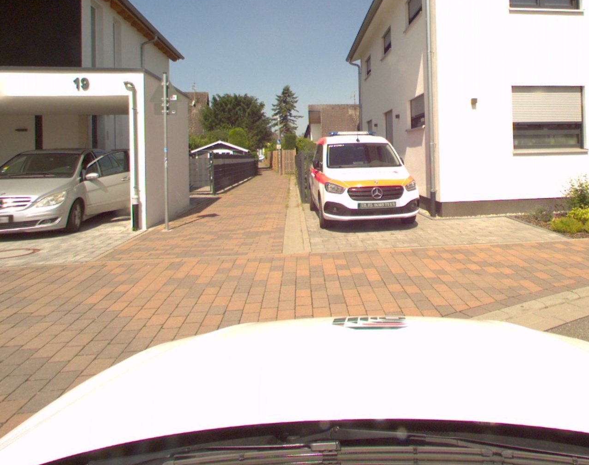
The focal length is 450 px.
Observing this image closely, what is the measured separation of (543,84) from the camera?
27.9 ft

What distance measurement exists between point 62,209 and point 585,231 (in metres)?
8.95

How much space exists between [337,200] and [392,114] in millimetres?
6580

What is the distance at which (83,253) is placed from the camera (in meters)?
7.20

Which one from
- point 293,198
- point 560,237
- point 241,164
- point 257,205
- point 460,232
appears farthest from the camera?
point 241,164

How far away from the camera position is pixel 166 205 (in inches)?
423

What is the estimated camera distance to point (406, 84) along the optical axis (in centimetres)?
1119

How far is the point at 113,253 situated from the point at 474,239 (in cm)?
526

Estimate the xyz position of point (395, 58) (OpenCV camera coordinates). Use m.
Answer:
(2.99, -5.05, 12.39)

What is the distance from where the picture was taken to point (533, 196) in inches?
352

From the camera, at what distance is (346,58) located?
63.7 feet

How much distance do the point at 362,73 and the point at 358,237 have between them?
45.8ft

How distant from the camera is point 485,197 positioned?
8952 millimetres

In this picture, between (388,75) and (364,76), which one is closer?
(388,75)

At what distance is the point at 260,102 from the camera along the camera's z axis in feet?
151

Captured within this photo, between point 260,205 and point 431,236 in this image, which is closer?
point 431,236

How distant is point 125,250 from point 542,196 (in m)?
7.94

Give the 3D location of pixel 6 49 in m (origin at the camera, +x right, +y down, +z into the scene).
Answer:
(-7.60, -4.88, 12.62)

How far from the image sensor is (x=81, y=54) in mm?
12672

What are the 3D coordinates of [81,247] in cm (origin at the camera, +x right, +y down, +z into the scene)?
(-312, 16, 749)

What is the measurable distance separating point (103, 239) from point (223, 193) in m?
8.86

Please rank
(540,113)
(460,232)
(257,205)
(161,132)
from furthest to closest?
(257,205), (161,132), (540,113), (460,232)

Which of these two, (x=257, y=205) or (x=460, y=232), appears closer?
(x=460, y=232)
